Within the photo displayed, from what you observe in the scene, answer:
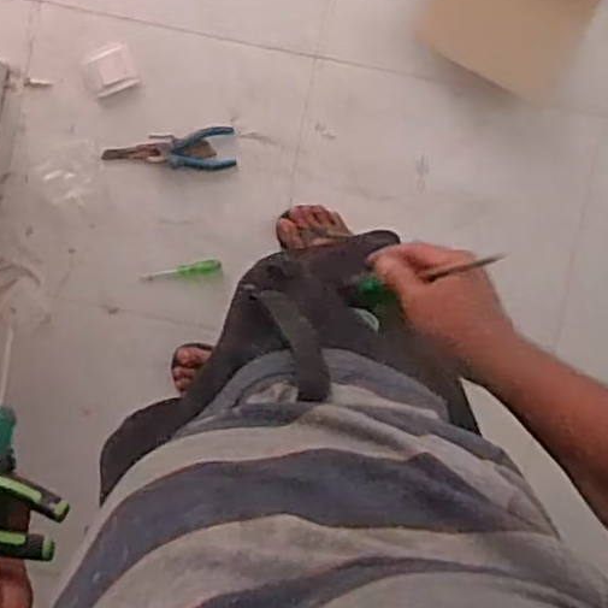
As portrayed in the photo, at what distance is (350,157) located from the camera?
4.503 feet

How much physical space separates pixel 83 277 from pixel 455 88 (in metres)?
0.750

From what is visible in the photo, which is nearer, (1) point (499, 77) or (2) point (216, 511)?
(2) point (216, 511)

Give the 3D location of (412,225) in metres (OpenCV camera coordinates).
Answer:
(0.181, -0.138, 1.393)

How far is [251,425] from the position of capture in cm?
46.9

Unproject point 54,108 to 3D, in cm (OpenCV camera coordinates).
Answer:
(-43.2, -34.0, 128.5)

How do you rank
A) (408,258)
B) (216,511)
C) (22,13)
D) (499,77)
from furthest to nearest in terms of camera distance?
(499,77) → (22,13) → (408,258) → (216,511)

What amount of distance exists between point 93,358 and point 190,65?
0.540 meters

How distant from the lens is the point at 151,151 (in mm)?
1256

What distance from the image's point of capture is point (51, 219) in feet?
4.202

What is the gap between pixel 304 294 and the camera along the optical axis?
72.0cm

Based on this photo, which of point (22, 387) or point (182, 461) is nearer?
point (182, 461)

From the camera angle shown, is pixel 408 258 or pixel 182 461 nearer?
pixel 182 461

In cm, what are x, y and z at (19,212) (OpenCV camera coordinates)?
(-48.6, -15.6, 126.7)

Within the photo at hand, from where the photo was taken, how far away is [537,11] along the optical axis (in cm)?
137.8

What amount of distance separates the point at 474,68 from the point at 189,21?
0.515m

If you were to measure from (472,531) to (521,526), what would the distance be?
0.083 ft

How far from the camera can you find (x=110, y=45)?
1265 mm

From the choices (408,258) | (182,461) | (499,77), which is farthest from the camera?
(499,77)

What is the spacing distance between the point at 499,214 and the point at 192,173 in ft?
1.831

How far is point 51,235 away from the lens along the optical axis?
4.233 ft

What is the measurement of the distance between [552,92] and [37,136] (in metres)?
0.898

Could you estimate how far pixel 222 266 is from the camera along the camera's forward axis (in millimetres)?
1376
